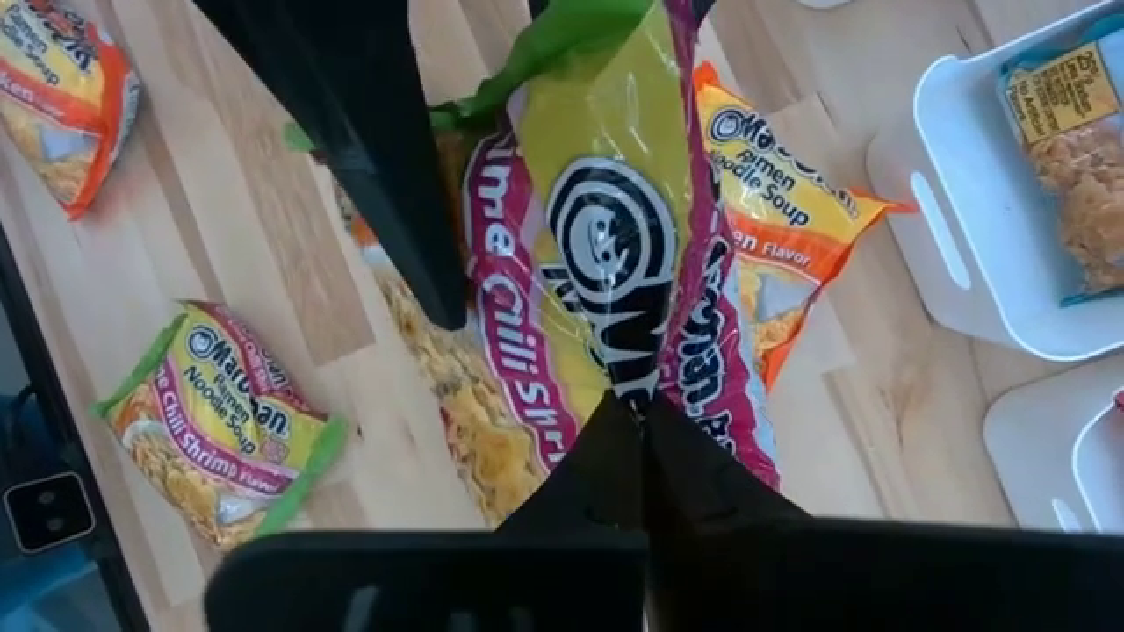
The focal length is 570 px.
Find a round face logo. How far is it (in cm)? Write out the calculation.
Position in the image: (610, 216)
Endpoints: (586, 159), (635, 287)
Apparent size = √((635 − 586)² + (287 − 159)²) = 137 px
Real size ≈ 2.2 cm
Depth = focal length × real size / apparent size = 570 × 2.2 / 137 = 9.2 cm
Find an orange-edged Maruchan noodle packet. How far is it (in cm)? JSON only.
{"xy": [798, 220], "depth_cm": 27.9}
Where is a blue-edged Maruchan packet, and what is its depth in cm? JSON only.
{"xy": [1063, 79], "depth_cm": 26.6}
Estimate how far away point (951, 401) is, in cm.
31.5
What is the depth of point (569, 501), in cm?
6.5
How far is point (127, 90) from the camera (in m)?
0.36
